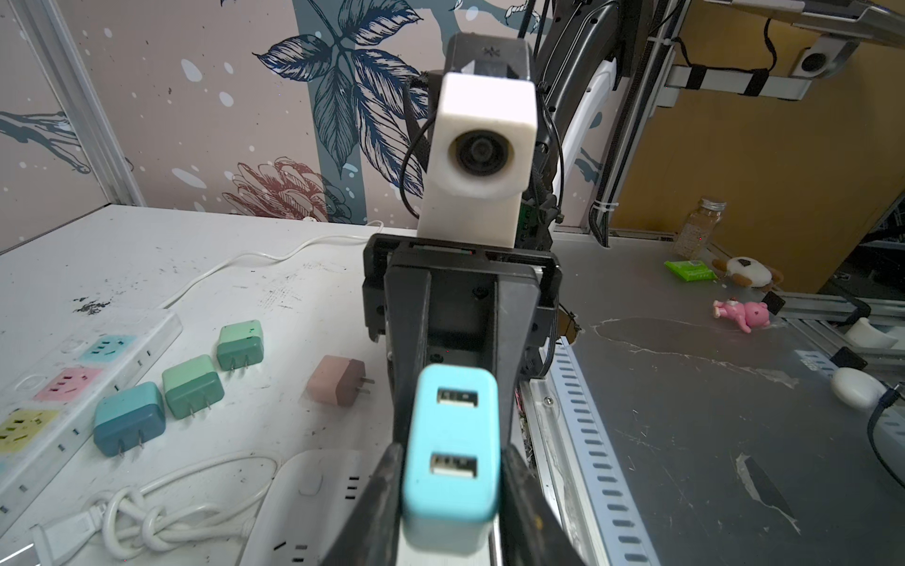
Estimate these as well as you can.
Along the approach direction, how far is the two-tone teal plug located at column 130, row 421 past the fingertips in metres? 0.133
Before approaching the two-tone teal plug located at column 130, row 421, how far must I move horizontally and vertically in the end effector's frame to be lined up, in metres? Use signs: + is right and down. (-0.273, 0.139)
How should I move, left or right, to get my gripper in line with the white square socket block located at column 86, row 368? left
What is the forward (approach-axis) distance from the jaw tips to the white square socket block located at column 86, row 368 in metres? 0.177
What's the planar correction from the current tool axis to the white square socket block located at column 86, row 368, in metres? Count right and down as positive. (-0.345, 0.122)
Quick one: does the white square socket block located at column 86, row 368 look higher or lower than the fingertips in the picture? higher
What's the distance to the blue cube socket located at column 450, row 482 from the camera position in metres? 0.080
